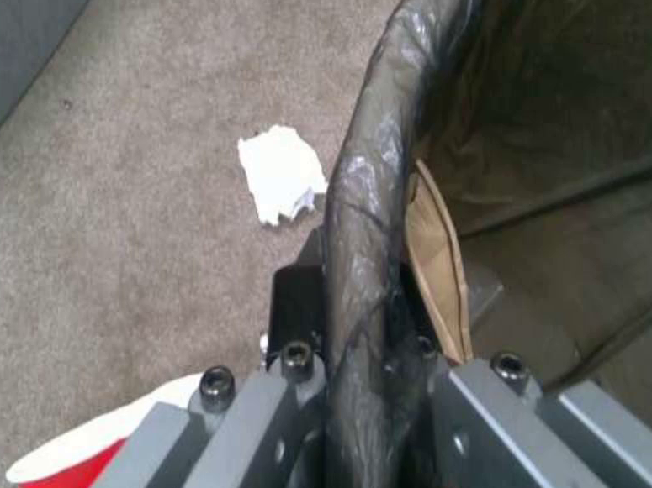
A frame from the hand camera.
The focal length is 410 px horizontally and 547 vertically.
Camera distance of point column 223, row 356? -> 43.1 cm.
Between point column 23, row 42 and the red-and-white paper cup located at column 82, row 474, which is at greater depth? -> Point column 23, row 42.
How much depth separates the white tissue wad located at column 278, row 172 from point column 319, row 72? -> 10.6 cm.
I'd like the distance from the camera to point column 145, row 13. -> 59.0 cm.
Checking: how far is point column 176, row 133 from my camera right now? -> 52.3 cm.
